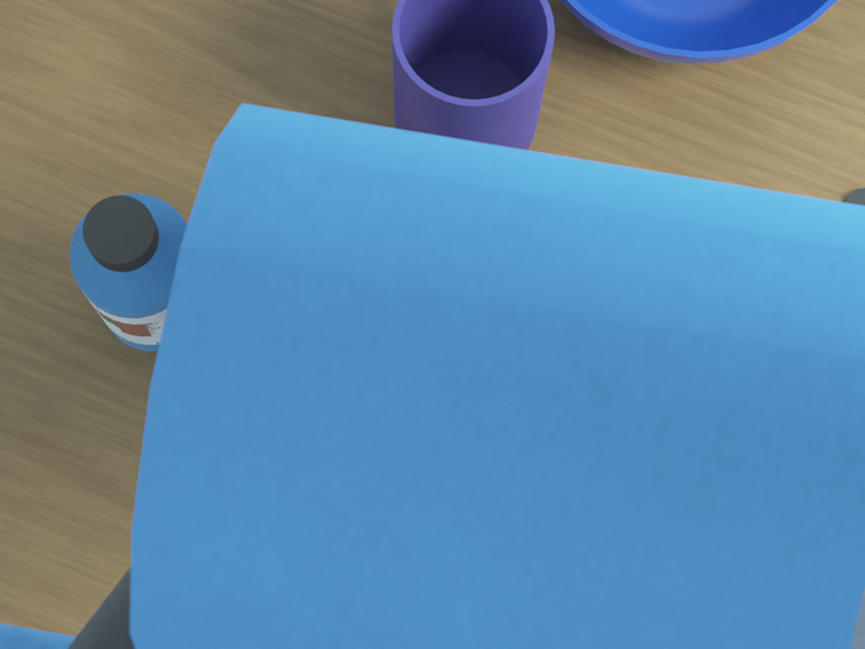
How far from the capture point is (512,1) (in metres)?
0.771

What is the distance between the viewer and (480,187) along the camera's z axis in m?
0.261

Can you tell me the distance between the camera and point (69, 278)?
2.680ft

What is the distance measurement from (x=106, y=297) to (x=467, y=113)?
175mm

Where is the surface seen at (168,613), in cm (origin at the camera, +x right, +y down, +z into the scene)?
(-4.0, 4.4, 25.7)

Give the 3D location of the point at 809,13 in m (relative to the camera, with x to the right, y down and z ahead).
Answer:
(0.179, -0.148, 0.804)

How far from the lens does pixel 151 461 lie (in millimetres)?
245

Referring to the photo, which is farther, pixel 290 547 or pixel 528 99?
pixel 528 99

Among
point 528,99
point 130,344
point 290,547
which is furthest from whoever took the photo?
point 130,344

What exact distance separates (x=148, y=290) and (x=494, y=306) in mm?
498

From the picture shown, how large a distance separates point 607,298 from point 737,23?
0.622m

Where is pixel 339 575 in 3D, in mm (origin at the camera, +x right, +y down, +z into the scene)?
(-14, 37, 247)

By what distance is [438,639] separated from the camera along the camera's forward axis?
0.253 meters

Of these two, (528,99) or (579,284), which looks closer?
(579,284)

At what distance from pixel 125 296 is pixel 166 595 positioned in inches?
19.08

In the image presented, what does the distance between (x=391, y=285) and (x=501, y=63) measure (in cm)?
60.9

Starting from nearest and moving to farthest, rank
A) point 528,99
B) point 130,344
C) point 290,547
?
point 290,547
point 528,99
point 130,344

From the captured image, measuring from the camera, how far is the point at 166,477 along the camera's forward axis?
0.246m

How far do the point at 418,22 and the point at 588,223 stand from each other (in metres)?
0.541

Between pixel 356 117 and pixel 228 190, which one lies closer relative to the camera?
pixel 228 190

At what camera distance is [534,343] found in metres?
0.246

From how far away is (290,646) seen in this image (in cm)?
25.8

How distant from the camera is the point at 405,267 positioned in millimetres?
250
